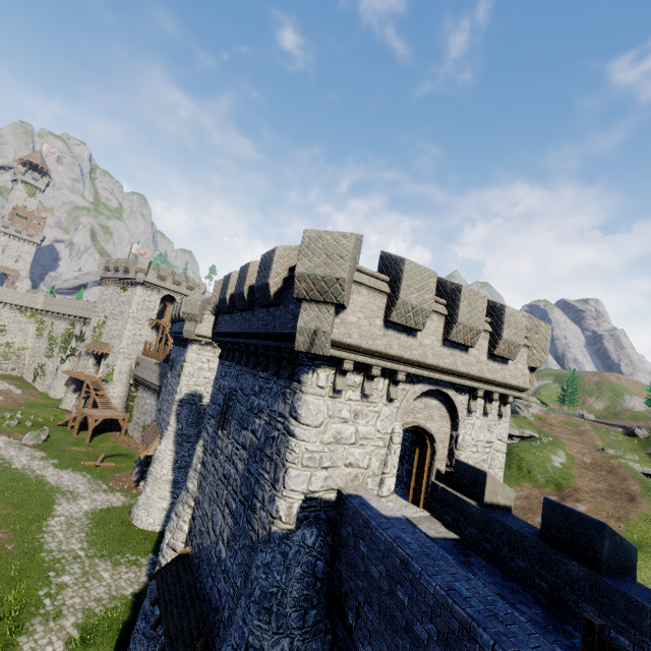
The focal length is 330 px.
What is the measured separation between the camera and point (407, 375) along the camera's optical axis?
10422 millimetres

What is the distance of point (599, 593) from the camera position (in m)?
6.49

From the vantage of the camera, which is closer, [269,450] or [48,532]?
[269,450]

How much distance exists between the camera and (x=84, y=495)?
86.1 ft

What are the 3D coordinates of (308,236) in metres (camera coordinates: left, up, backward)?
(0.43, 2.29, -8.37)

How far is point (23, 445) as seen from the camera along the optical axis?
3372 cm

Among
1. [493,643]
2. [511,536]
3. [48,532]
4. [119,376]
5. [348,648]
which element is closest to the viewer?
[493,643]

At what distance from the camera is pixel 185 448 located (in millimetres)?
25031

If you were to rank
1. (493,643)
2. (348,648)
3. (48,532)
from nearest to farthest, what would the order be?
(493,643) → (348,648) → (48,532)

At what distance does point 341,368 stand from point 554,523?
20.5 ft

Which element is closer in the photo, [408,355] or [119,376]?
[408,355]

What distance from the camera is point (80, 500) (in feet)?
83.3

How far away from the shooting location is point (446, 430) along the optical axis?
11766 mm

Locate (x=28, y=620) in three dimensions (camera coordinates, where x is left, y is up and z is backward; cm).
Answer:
(1339, -1335, -1470)

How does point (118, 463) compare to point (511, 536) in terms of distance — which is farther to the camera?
point (118, 463)

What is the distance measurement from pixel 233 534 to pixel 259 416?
3719 millimetres

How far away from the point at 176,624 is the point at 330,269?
1266 cm

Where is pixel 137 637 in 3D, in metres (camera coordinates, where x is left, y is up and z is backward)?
(7.99, -13.27, -13.86)

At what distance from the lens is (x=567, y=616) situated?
22.3ft

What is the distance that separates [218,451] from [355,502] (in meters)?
7.52

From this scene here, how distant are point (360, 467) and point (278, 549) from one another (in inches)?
116

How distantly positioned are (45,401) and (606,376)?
379ft

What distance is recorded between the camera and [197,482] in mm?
14875
